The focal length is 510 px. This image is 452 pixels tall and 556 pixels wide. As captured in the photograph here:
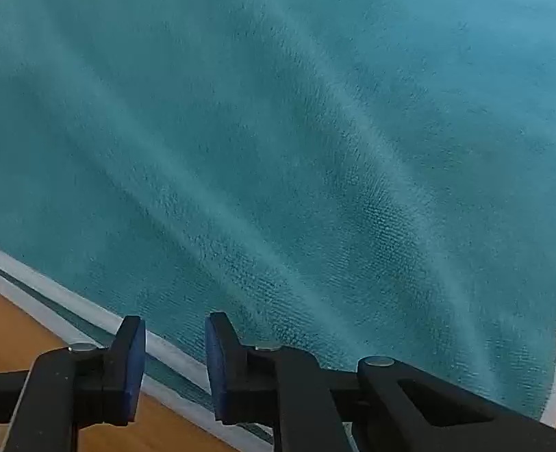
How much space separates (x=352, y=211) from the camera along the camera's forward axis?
20.0 centimetres

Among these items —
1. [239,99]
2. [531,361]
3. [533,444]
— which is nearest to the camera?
[533,444]

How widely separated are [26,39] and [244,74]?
133 mm

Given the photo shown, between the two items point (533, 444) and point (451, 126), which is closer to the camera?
point (533, 444)

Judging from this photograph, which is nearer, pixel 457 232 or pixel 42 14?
pixel 457 232

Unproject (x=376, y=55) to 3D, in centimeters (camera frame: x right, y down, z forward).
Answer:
(4.8, -7.8, 22.3)

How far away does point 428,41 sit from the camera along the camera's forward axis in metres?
0.225

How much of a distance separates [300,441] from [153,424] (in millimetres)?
129

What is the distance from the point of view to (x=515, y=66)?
0.217 meters

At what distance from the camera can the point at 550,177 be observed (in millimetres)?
197

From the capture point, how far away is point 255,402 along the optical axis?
0.324 ft

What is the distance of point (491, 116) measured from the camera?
0.686 feet

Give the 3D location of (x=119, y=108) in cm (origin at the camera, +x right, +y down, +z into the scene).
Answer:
(-7.3, -5.5, 22.6)

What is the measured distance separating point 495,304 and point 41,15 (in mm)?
276

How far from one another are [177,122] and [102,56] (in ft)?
0.203

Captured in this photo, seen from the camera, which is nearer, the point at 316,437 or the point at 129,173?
the point at 316,437

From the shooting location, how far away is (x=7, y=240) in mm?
208

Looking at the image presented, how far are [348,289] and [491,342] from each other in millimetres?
60

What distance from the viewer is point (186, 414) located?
0.592 feet

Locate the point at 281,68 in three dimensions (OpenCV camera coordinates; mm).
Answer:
(3, -72, 225)

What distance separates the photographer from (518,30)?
0.734 feet

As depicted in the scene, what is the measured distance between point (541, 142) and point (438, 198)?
6.0cm

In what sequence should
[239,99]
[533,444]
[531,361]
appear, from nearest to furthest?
1. [533,444]
2. [531,361]
3. [239,99]
